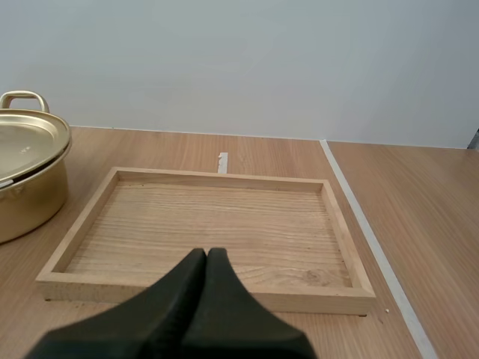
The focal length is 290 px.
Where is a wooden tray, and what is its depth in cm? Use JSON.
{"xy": [281, 228], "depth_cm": 30.1}
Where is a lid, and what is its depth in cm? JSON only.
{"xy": [34, 136], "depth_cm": 29.8}
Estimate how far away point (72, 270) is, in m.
0.242
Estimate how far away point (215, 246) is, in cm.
27.5
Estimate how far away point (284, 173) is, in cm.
40.2
